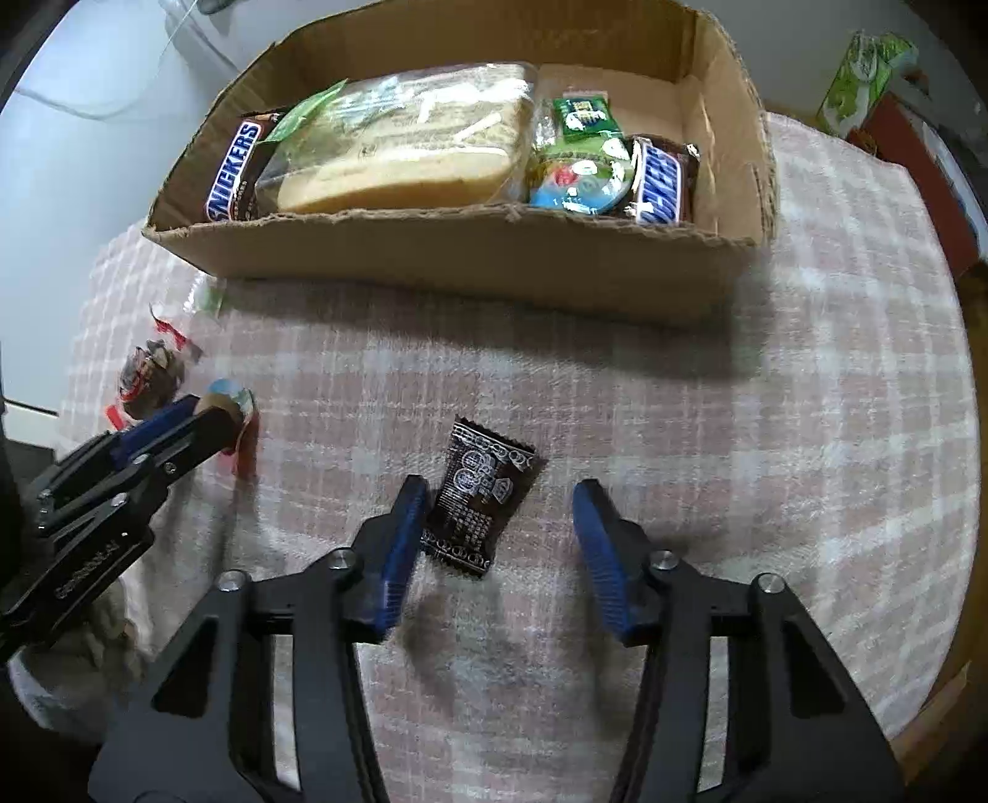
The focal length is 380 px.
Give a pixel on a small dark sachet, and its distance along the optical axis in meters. (479, 495), 0.125 m
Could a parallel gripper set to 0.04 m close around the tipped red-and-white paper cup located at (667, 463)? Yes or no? No tipped red-and-white paper cup visible
